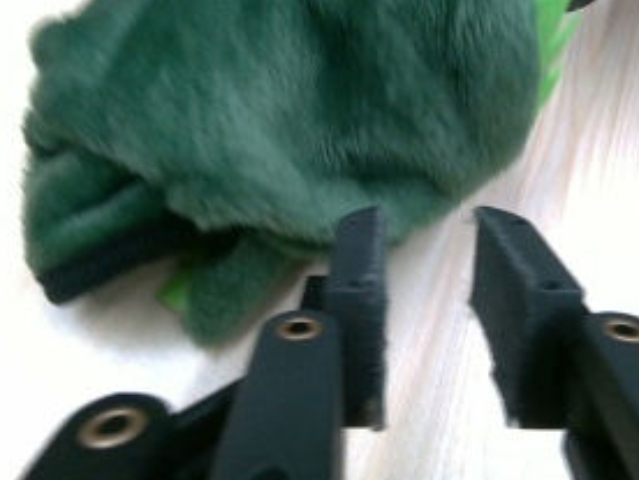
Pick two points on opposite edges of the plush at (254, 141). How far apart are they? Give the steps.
True size ≈ 14.1 cm
Edges: (26, 141), (524, 141)
Apparent size = 524 - 26 = 498 px
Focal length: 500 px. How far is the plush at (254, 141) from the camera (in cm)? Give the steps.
Depth = focal length × true size / apparent size = 500 × 14.1 / 498 = 14.2 cm
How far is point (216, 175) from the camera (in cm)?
12.8
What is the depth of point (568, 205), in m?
0.195
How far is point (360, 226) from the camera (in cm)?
9.7
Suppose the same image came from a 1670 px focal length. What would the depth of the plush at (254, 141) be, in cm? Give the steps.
Depth = focal length × true size / apparent size = 1670 × 14.1 / 498 = 47.3 cm
